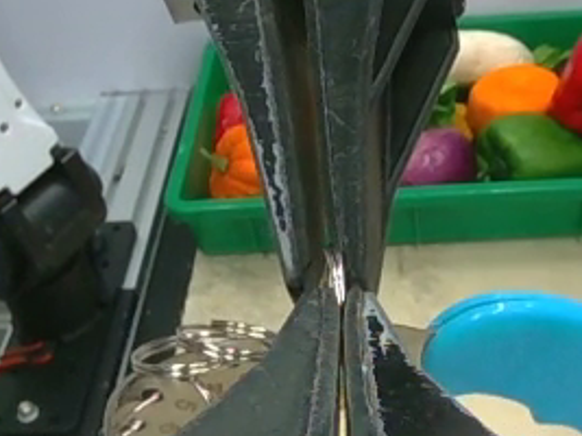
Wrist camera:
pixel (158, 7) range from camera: 80.1 cm
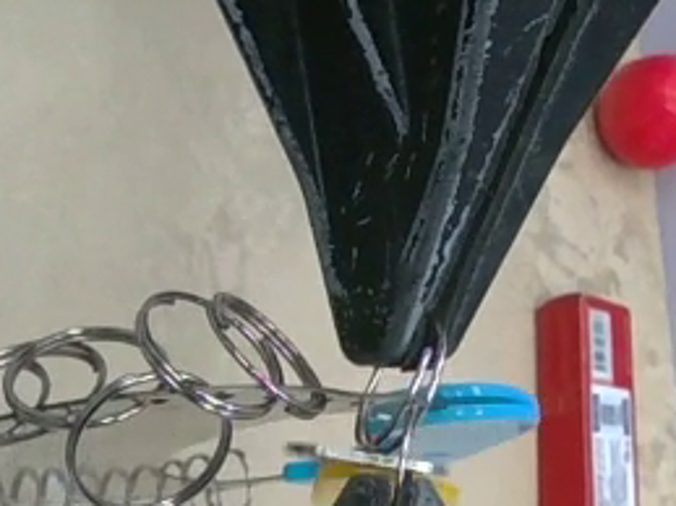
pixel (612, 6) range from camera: 13.5 cm
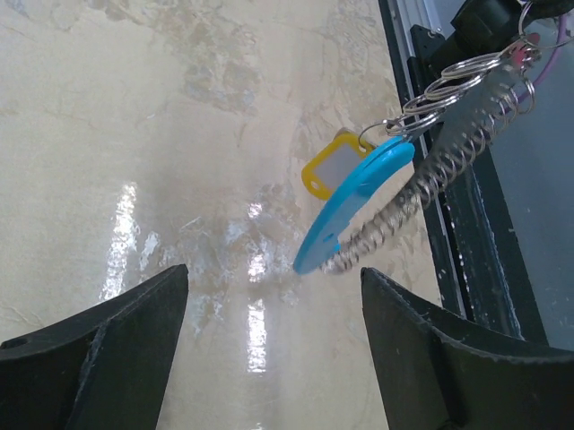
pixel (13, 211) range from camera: 26.1 cm
